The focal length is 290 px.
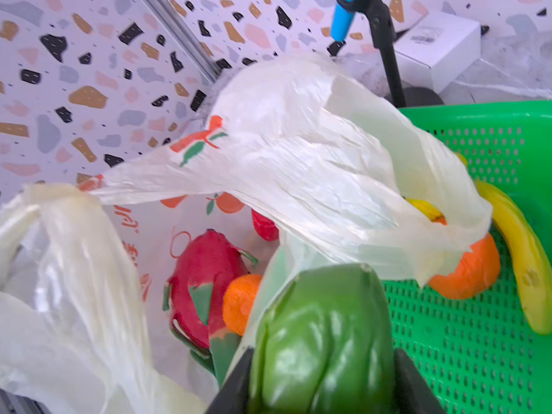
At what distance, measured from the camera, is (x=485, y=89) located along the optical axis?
354 millimetres

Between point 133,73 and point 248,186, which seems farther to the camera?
point 133,73

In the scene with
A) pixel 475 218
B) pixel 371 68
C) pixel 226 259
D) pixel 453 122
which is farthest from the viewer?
pixel 371 68

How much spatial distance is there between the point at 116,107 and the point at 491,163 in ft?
2.381

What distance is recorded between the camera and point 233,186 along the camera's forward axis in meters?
0.189

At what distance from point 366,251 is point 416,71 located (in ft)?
1.211

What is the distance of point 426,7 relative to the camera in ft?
1.396

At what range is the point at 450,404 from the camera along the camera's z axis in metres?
0.234

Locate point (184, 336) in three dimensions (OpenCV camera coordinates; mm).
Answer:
(-98, 135, 355)

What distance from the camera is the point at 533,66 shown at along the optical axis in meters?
0.331

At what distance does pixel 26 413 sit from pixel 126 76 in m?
0.596

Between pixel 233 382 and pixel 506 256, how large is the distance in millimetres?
294

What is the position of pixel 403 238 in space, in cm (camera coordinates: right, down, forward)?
(5.9, 1.4, 12.6)

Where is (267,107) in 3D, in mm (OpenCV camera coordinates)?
(-4, -64, 204)

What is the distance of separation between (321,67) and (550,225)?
0.265 meters

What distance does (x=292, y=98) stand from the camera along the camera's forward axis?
19.0 centimetres

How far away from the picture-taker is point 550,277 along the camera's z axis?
8.24 inches

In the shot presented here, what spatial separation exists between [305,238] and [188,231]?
0.883 feet

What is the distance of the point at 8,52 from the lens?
0.576 meters

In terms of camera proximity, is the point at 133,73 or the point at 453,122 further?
the point at 133,73

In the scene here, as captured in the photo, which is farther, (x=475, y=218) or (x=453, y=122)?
(x=453, y=122)

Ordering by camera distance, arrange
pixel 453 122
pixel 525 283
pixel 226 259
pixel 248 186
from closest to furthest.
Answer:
pixel 248 186, pixel 525 283, pixel 453 122, pixel 226 259

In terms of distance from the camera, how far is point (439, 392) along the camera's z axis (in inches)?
9.53
